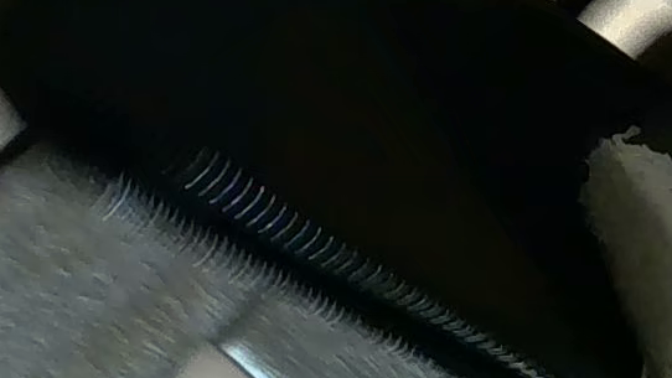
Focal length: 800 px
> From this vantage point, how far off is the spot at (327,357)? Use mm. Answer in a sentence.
The spot at (327,357) has a depth from the camera of 812mm.
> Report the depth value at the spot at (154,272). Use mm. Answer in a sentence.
The range from the camera to the spot at (154,272) is 730mm.
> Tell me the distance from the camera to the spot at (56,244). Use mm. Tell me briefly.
The spot at (56,244) is at a depth of 704mm.
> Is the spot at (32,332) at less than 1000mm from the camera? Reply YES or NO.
YES
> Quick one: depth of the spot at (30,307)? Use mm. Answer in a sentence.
Along the camera's viewing axis, the spot at (30,307) is 701mm out.
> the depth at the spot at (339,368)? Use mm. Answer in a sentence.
From where the picture was taken, the spot at (339,368) is about 816mm away.
